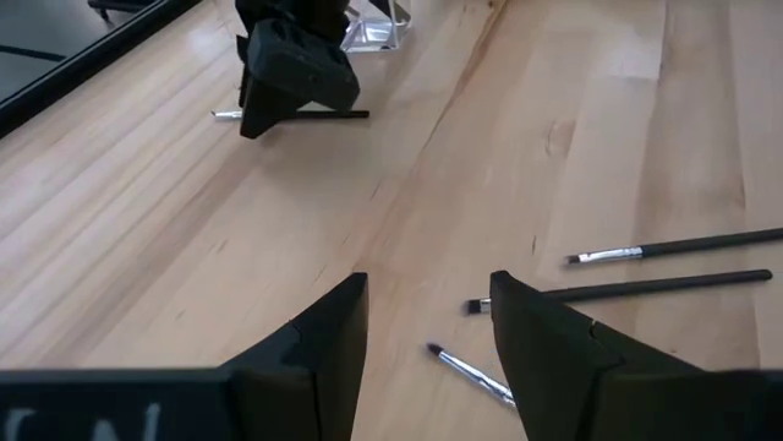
I'm trying to aim at the short brush at x=471, y=375 — tell me the sideways and up/down shift. Use meters. Just the number. Positive means right and down. -> (0.024, 0.069)
I need the approach-axis distance from the fingertips to the short brush at x=471, y=375. Use meters. Just the number. -> 0.047
